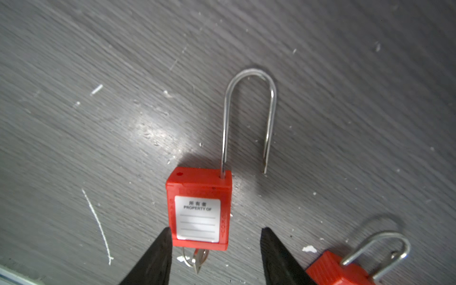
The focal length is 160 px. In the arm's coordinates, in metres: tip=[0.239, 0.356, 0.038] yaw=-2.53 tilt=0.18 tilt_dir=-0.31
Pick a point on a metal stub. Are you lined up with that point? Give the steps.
Metal stub: at (396, 257)
Spot straight below the gripper: (217, 226)
Offset right in the image: about 0.126 m
Offset up in the image: about -0.030 m
Image right, in the arm's axes = (cos(yaw), sin(yaw)) = (cos(-2.53), sin(-2.53)) = (-0.819, -0.574)
Image up, in the arm's axes = (-sin(yaw), cos(yaw)) = (0.574, -0.819)
Move = offset right * image right + offset up * image up = 0.126 * (-0.819, -0.574) + (-0.030) * (0.574, -0.819) = (-0.120, -0.048) m
New position = tip + move = (0.239, 0.356) + (-0.120, -0.048) = (0.119, 0.308) m
Distance to move = sqrt((-0.120)^2 + (-0.048)^2) = 0.129 m
Lined up (within 0.02 m)? 0.129 >= 0.02, so no
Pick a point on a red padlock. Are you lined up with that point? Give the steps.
Red padlock: at (333, 270)
Spot straight below the gripper: (217, 226)
Offset right in the image: about 0.082 m
Offset up in the image: about -0.039 m
Image right, in the arm's axes = (cos(yaw), sin(yaw)) = (cos(-2.53), sin(-2.53)) = (-0.819, -0.574)
Image up, in the arm's axes = (-sin(yaw), cos(yaw)) = (0.574, -0.819)
Move = offset right * image right + offset up * image up = 0.082 * (-0.819, -0.574) + (-0.039) * (0.574, -0.819) = (-0.090, -0.015) m
New position = tip + move = (0.239, 0.356) + (-0.090, -0.015) = (0.149, 0.341) m
Distance to move = sqrt((-0.090)^2 + (-0.015)^2) = 0.091 m
Lined up (within 0.02 m)? 0.091 >= 0.02, so no
